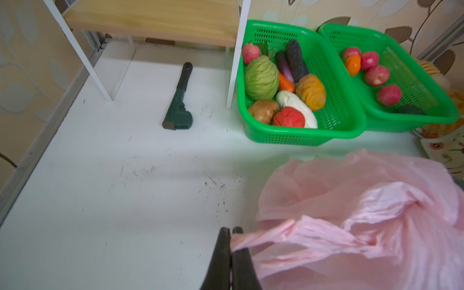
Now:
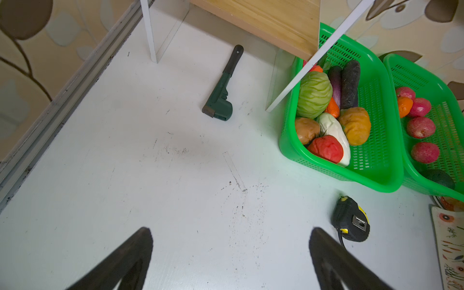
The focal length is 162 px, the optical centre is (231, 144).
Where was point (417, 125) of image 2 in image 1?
[372, 75]
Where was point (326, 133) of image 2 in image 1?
[284, 106]
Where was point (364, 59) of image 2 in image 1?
[300, 36]
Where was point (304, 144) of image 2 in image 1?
[267, 123]
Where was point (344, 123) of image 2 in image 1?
[299, 93]
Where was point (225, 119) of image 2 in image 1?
[188, 128]
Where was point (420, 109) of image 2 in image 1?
[370, 60]
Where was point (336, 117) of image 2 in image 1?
[293, 91]
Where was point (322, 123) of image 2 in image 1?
[280, 101]
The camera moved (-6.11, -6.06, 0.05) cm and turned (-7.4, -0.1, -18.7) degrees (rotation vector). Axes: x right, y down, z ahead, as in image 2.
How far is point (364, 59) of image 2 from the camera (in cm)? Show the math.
Match in image 1: (300, 36)
Lens distortion: small, but non-square pixels can throw off triangulation
Depth ≈ 45.2 cm
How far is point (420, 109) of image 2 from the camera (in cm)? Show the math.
Match in image 1: (370, 60)
Lens distortion: small, but non-square pixels can throw off triangulation
Depth ≈ 50.7 cm
